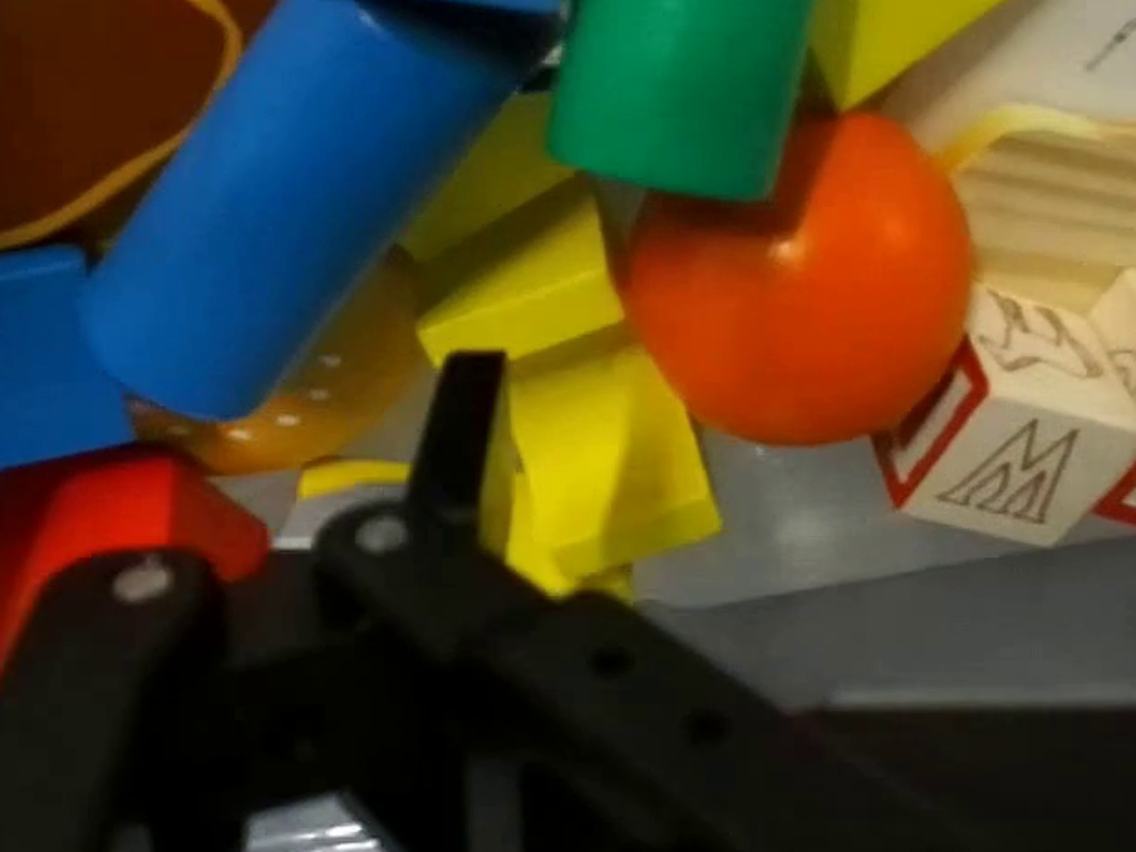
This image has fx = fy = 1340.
When pixel columns are numbered from the left, which object has the smaller column index, the blue cylinder at column 353, row 105 or the orange ball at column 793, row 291?
=> the blue cylinder
Tallying items from right to left across the image, does the orange ball get tallied before the blue cylinder at column 353, row 105?
=> yes
Cropping in from just one edge, from which edge, bottom or top, would the blue cylinder at column 353, row 105 survive longer than the orange ball?
=> bottom
If this photo were flipped upside down, would the orange ball appear above the blue cylinder at column 353, row 105?
=> yes
